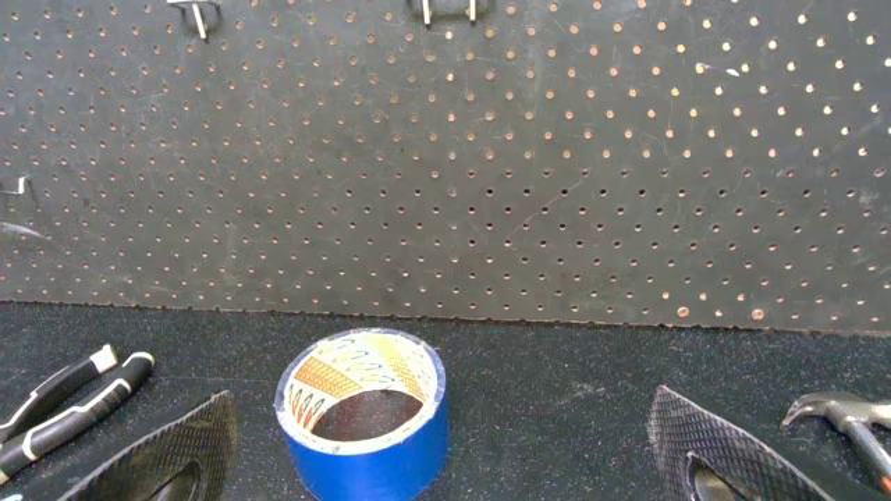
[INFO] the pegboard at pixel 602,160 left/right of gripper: right
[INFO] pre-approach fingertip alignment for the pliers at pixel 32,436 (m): 0.251 to the left, then 0.153 down
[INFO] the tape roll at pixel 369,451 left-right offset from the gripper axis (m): 0.036 to the left
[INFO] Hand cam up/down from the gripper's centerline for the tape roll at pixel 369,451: down
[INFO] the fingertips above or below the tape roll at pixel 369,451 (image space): above
